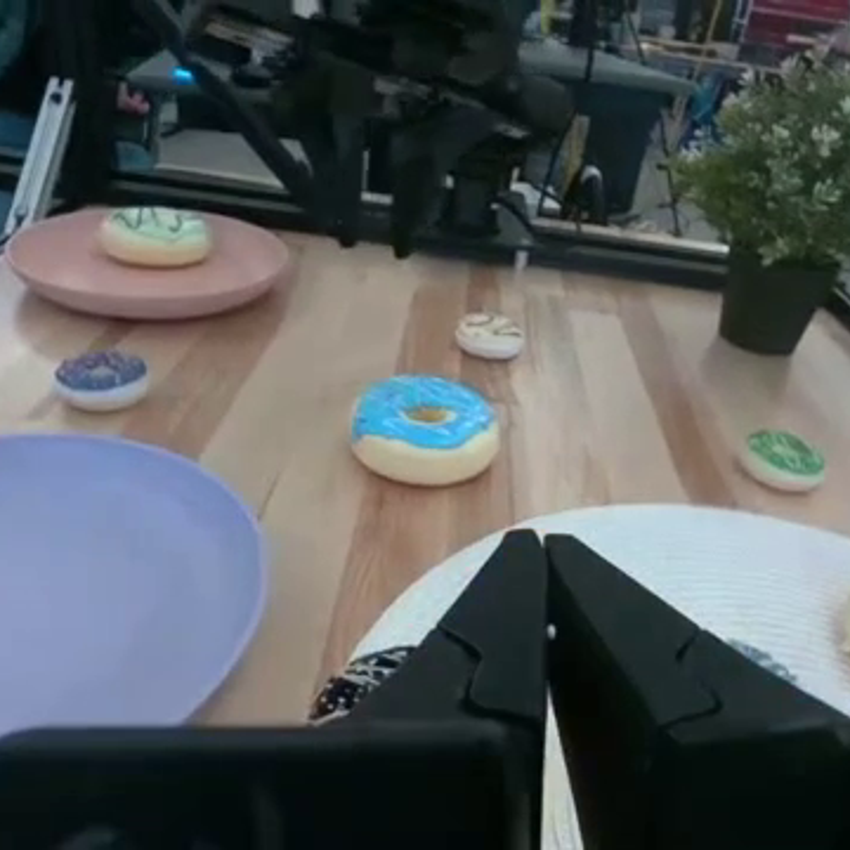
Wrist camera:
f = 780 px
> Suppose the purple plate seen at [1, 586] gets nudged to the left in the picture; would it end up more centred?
no
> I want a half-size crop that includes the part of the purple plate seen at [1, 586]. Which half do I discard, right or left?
right
